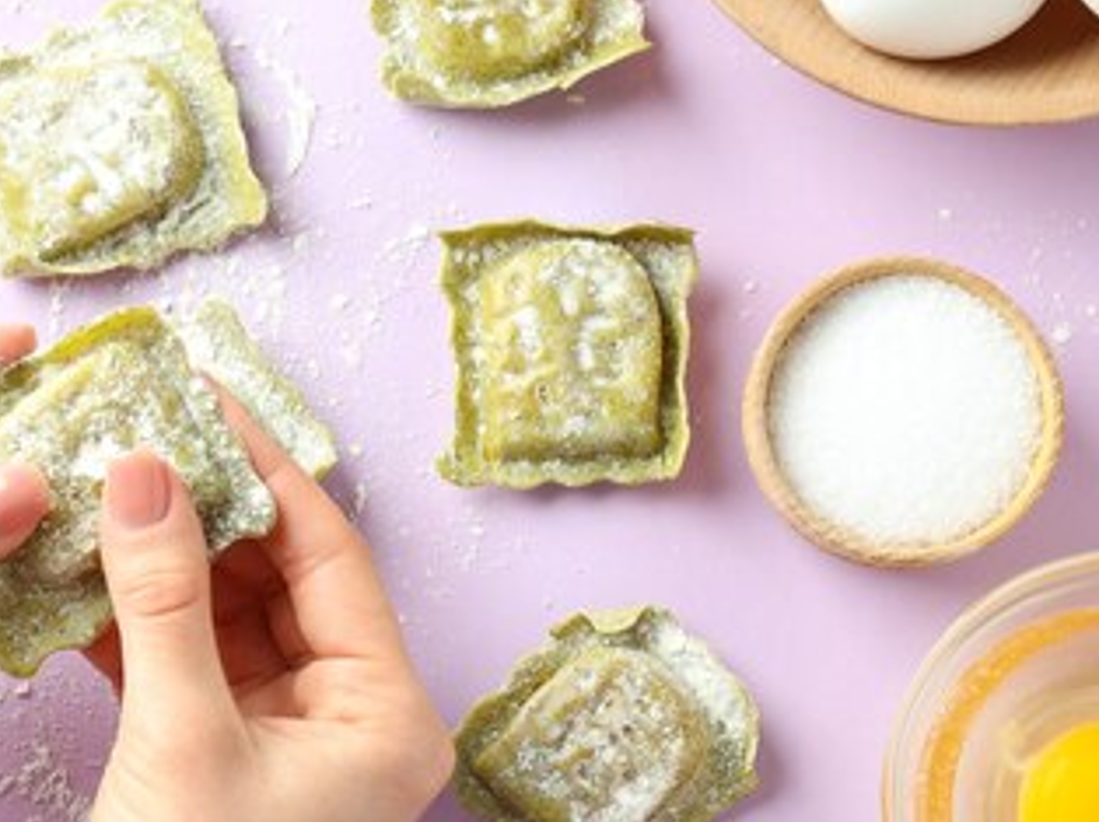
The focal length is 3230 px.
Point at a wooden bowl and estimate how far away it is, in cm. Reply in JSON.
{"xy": [855, 540], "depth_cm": 73.6}
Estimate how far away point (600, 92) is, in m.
0.764
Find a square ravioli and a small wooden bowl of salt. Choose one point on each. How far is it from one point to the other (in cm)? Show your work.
Square ravioli: pixel (75, 459), depth ≈ 67.4 cm
Small wooden bowl of salt: pixel (904, 414), depth ≈ 73.6 cm
Gap across the image ≈ 18.8 cm
Depth gap = 73.6 − 67.4 = 6.2 cm
Straight-line distance = √(gap across the image² + depth gap²) = √(18.8² + 6.2²) = 19.8 cm
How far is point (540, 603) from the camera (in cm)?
75.8
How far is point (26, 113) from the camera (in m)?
0.756
